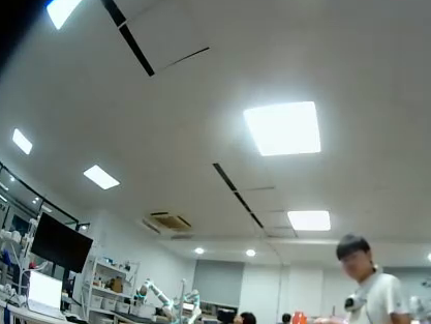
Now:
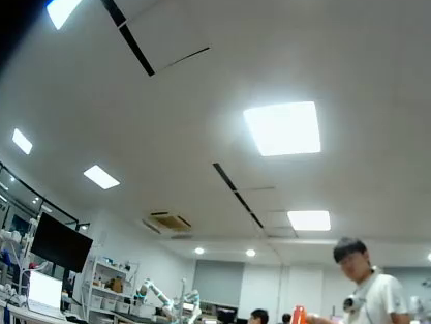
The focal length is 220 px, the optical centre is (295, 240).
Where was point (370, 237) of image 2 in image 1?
[371, 236]
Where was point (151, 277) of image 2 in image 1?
[151, 277]
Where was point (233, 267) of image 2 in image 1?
[233, 267]
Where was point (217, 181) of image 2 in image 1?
[217, 181]
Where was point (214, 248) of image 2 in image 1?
[214, 248]
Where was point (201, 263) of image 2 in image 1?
[201, 263]
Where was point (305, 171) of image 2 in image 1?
[305, 171]
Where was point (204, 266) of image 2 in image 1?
[204, 266]
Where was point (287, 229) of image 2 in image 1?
[287, 229]
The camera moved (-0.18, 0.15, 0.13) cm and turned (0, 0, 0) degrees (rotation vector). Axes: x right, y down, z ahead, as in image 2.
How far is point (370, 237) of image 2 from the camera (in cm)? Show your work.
Same point in image 1: (371, 236)
Lens distortion: small
With the camera's turn undone = (371, 236) rotated by (0, 0, 0) degrees = (371, 236)
Shift in x = 371 − 370 = 1 px, too small to triangulate
Estimated depth ≈ 381.8 cm
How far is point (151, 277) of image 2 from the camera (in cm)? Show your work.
Same point in image 1: (151, 277)
Lens distortion: too large to triangulate
Estimated depth ≈ 440.8 cm
